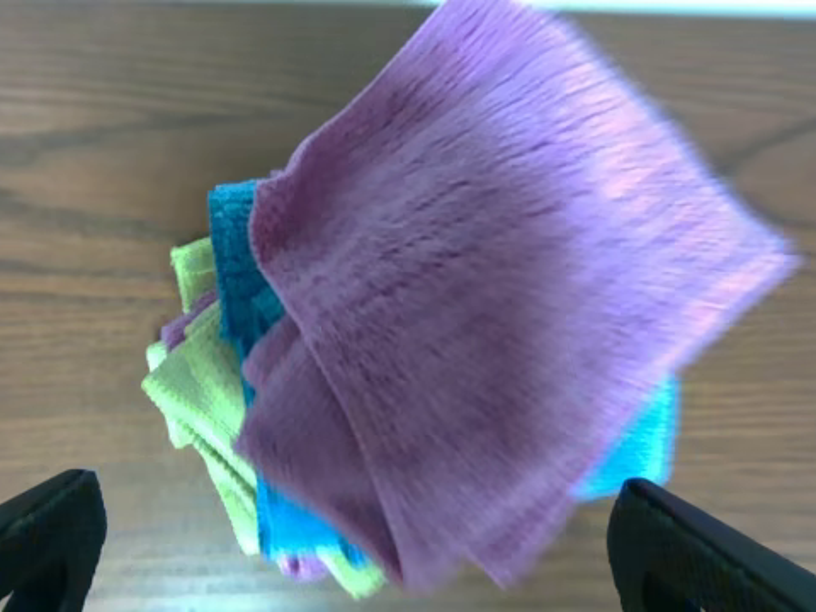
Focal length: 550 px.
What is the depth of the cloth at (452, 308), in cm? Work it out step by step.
Real size ≈ 14.3 cm
Edges: (291, 494), (638, 97)
Size in the image = sqrt((638 - 291)^2 + (494 - 97)^2) = 527 px
Distance from the camera = focal length * real size / size in the image = 550 * 14.3 / 527 = 14.9 cm
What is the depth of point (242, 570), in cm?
24.7
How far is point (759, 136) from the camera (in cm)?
32.2
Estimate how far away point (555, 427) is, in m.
0.136
